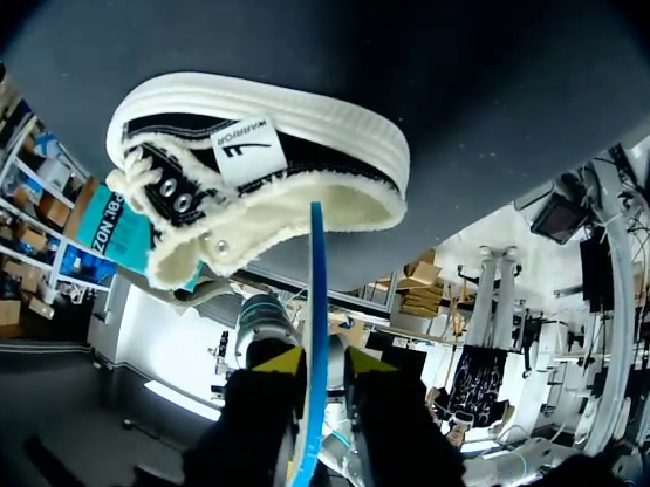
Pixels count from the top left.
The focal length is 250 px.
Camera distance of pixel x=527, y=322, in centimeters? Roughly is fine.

250 cm

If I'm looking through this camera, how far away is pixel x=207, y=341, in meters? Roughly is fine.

3.01 m

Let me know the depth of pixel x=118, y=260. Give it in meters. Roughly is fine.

0.35 m

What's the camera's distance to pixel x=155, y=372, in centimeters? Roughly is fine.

280 cm

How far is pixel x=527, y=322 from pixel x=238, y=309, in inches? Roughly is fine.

160 in

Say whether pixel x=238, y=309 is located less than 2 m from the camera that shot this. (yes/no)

no

